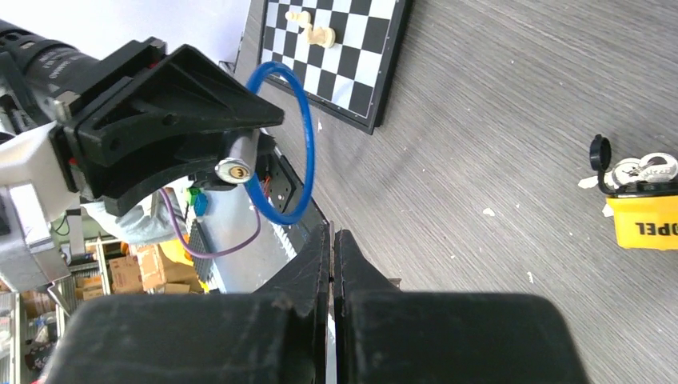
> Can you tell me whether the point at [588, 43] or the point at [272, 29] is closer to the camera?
The point at [588, 43]
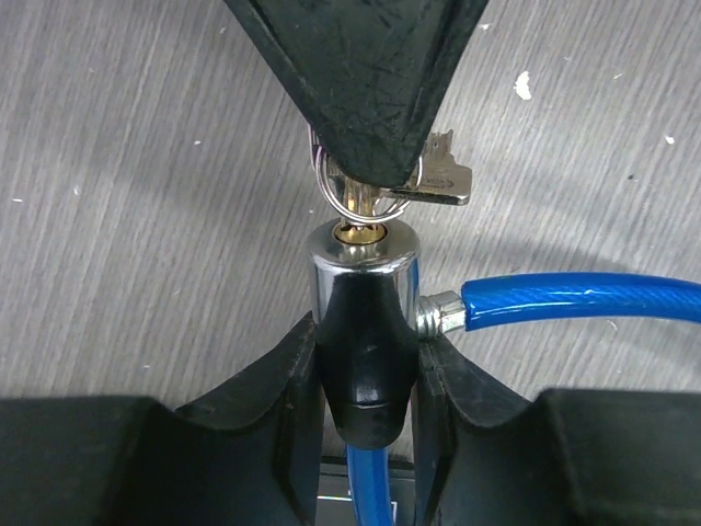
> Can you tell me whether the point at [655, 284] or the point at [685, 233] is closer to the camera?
The point at [655, 284]
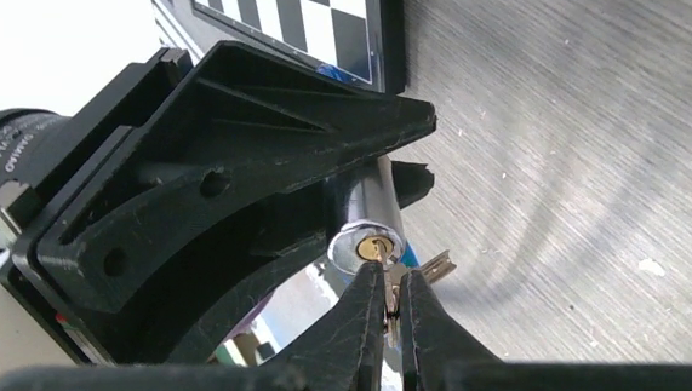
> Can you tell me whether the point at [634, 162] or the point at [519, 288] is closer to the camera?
The point at [634, 162]
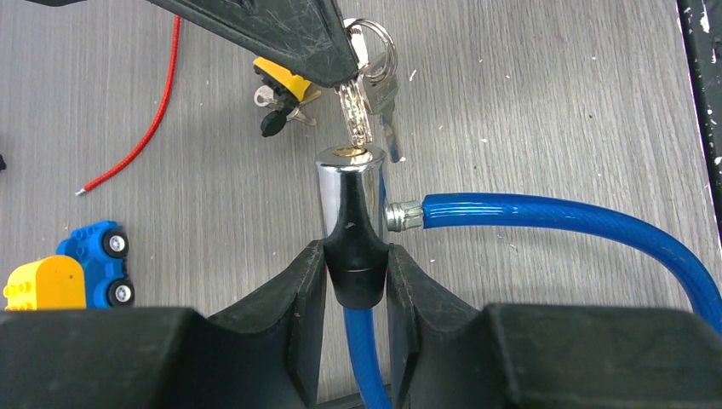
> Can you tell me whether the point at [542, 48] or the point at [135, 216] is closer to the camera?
The point at [542, 48]
